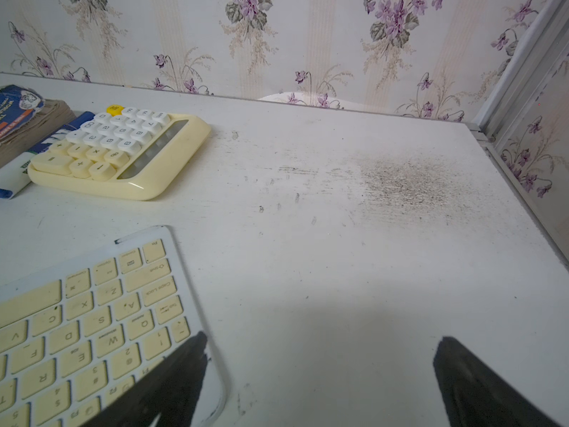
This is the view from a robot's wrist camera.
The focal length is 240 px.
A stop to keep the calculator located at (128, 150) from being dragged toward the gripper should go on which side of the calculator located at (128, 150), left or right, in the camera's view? right
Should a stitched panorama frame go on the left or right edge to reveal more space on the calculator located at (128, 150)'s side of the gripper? left
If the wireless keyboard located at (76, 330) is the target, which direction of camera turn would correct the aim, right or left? left
